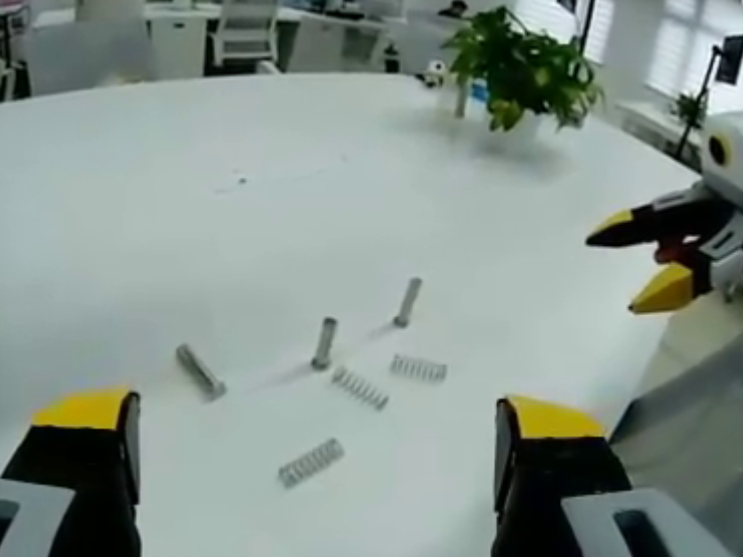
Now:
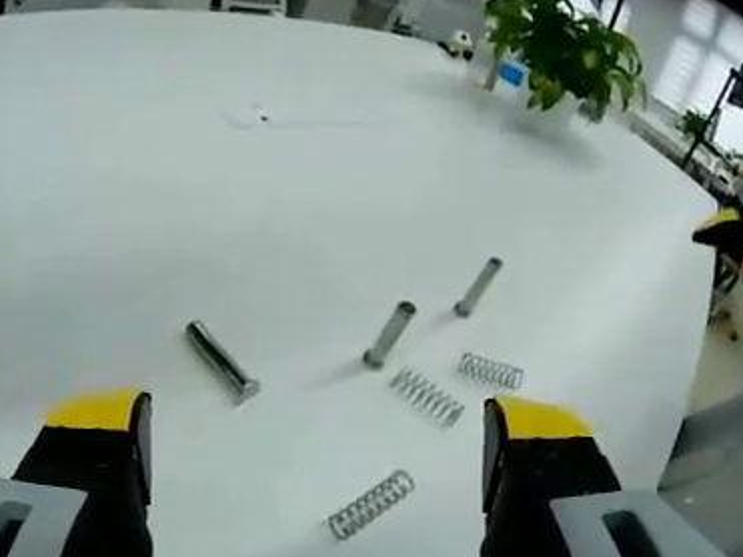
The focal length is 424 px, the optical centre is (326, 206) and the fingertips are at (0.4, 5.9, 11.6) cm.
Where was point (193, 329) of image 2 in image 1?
[181, 350]
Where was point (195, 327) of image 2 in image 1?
[182, 349]
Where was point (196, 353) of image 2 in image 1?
[184, 368]
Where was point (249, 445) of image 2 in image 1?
[221, 427]
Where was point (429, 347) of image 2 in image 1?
[369, 352]
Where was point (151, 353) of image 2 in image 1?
[148, 370]
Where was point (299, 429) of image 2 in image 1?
[258, 414]
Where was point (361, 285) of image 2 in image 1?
[315, 309]
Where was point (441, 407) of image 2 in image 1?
[374, 396]
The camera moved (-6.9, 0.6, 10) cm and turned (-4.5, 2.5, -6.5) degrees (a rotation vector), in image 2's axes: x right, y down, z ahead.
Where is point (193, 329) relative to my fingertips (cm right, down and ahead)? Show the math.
Same point in image 1: (181, 350)
Lens distortion: too large to triangulate
Depth ≈ 24.8 cm
Right of the camera ≈ -8.3 cm
Down from the camera ≈ 7.6 cm
Offset = (right, down, depth) - fingertips = (-8.3, 7.6, 24.8) - (0.4, 5.9, 11.6) = (-8.7, 1.7, 13.2) cm
Between the fingers? no
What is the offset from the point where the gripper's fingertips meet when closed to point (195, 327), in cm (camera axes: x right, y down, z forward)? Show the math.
Same point in image 1: (182, 349)
Lens distortion: too large to triangulate
Depth ≈ 24.9 cm
Right of the camera ≈ -8.2 cm
Down from the camera ≈ 7.5 cm
Offset = (right, down, depth) - fingertips = (-8.2, 7.5, 24.9) - (0.4, 5.9, 11.6) = (-8.6, 1.6, 13.3) cm
Between the fingers? no
